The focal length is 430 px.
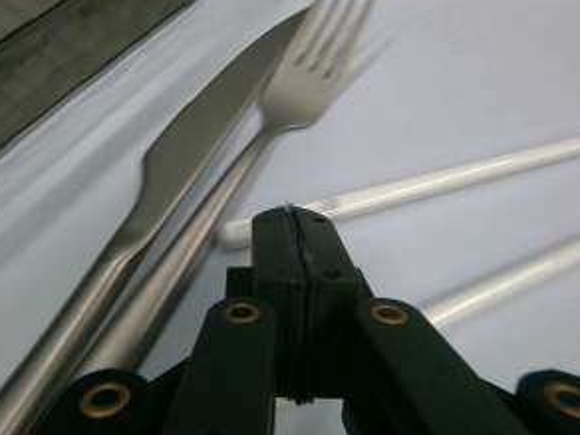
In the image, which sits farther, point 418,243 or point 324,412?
point 418,243

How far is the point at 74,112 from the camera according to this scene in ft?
0.475

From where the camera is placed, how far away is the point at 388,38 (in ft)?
0.576

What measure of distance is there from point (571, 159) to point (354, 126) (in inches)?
3.01

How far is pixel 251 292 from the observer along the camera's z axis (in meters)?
0.085

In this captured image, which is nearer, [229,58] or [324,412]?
[324,412]

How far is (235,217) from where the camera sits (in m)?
0.135

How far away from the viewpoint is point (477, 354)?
0.416 ft

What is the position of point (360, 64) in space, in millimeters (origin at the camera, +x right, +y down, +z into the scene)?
(27, -59, 168)

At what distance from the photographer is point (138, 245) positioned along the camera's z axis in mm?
125

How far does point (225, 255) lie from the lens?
129 mm

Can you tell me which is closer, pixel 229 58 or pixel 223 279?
pixel 223 279

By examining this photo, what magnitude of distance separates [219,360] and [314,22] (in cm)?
15.2

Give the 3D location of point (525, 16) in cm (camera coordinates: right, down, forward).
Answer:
(9.8, -8.4, 18.9)

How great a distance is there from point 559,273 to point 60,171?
0.528 feet

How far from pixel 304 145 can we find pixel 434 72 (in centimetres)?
6.2

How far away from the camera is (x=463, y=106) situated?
0.165 metres
